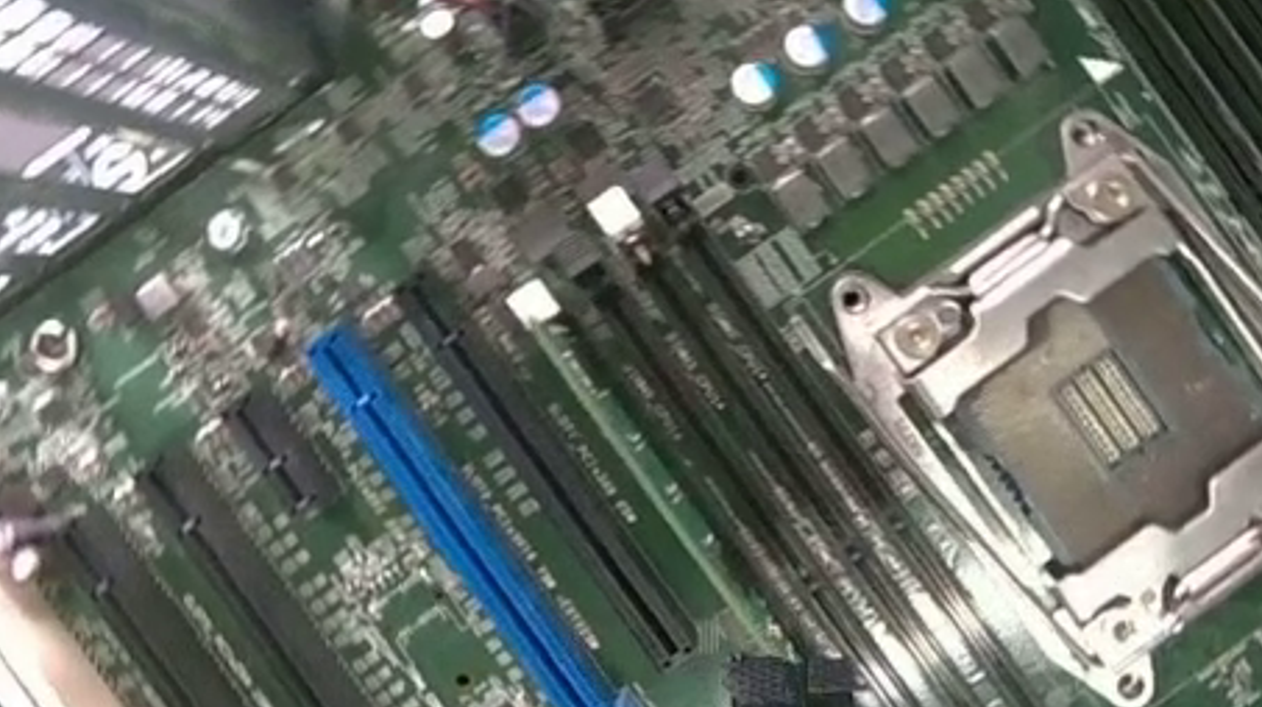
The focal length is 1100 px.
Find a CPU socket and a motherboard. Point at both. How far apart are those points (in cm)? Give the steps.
CPU socket: at (1126, 430), depth ≈ 21.8 cm
Motherboard: at (917, 249), depth ≈ 21.9 cm
Gap in the image plane ≈ 5.5 cm
Depth gap = 21.9 - 21.8 = 0.1 cm
Straight-line distance = √(gap in the image plane² + depth gap²) = √(5.5² + 0.1²) = 5.5 cm
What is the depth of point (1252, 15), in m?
0.214
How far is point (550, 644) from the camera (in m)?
0.209
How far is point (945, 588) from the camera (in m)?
0.217
